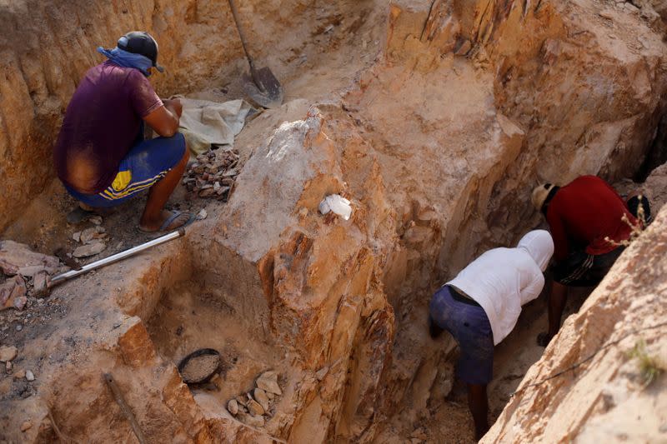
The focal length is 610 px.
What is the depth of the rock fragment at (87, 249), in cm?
353.7
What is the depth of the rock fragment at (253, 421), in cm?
333.0
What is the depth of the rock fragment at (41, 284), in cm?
318.4
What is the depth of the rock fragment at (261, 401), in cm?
338.9
